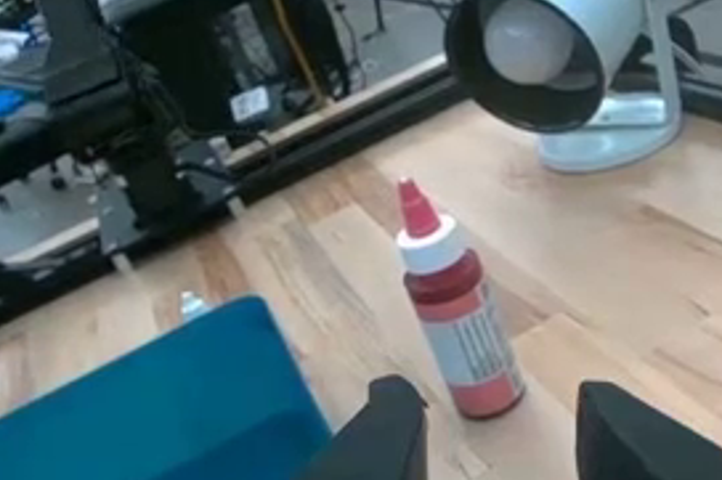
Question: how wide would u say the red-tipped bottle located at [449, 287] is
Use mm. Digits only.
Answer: 33

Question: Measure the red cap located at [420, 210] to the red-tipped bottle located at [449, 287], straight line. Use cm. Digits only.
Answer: 3.5

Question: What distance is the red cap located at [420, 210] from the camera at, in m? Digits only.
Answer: 0.367

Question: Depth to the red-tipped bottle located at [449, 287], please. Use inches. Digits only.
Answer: 14.6

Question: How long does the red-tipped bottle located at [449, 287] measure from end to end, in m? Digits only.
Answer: 0.117

